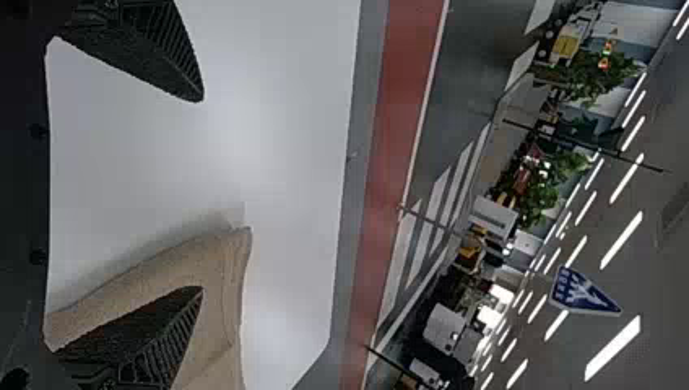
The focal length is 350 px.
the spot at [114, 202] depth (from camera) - 0.29 m
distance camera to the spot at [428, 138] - 3.62 m
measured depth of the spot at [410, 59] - 2.51 m
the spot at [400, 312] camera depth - 6.30 m
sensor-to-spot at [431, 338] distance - 8.06 m
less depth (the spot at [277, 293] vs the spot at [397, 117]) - the spot at [277, 293]
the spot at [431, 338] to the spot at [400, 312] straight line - 2.35 m
